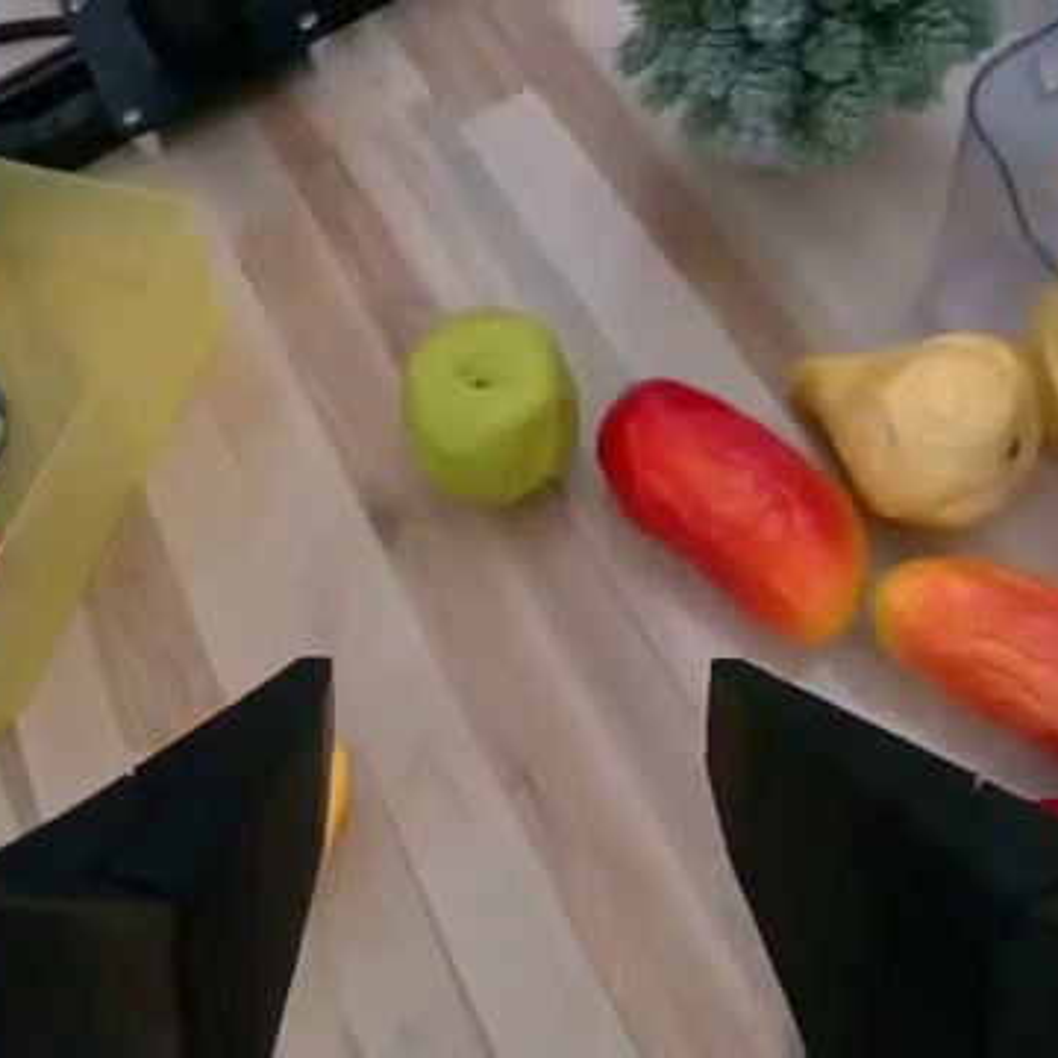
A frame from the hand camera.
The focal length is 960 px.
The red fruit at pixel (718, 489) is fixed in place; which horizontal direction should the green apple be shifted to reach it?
Right.
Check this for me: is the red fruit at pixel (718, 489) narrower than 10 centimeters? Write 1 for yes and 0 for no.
1
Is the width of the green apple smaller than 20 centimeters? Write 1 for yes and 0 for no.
1
